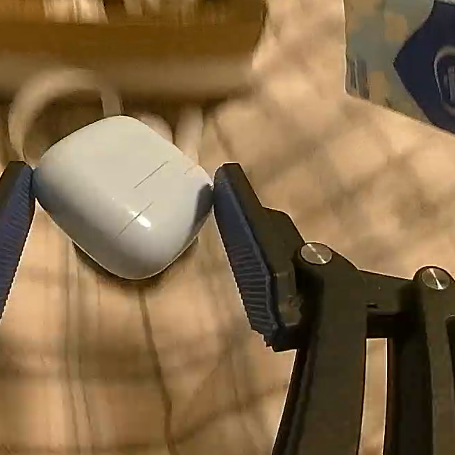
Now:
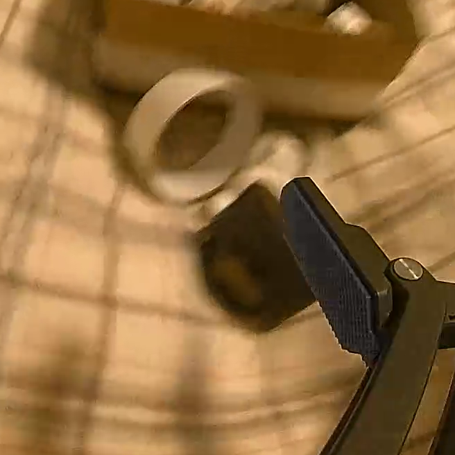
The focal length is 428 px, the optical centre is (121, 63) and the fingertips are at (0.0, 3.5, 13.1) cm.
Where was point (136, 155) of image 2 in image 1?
[17, 151]
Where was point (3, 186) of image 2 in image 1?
out of view
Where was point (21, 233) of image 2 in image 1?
out of view
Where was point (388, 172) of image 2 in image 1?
[259, 139]
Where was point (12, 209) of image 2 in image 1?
out of view
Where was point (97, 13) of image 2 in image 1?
out of view
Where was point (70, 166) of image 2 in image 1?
out of view
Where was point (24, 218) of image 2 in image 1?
out of view
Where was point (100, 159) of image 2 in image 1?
out of view
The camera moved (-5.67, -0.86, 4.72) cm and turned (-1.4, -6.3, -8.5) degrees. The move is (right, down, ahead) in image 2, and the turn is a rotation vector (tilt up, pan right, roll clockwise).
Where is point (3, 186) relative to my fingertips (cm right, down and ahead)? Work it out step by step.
Match in image 1: out of view, so can't triangulate
Estimated depth ~ 20.9 cm
Right of the camera ~ -6.1 cm
Down from the camera ~ 6.3 cm
From the fingertips = (right, down, depth) - fingertips = (-6.1, 6.3, 20.9) - (0.0, 3.5, 13.1) = (-6.1, 2.8, 7.8) cm
Is that point where the fingertips would close? no
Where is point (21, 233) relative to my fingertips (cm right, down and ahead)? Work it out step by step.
Match in image 1: out of view, so can't triangulate
Estimated depth ~ 18.7 cm
Right of the camera ~ -4.7 cm
Down from the camera ~ 8.0 cm
From the fingertips = (right, down, depth) - fingertips = (-4.7, 8.0, 18.7) - (0.0, 3.5, 13.1) = (-4.7, 4.5, 5.6) cm
Is that point where the fingertips would close? no
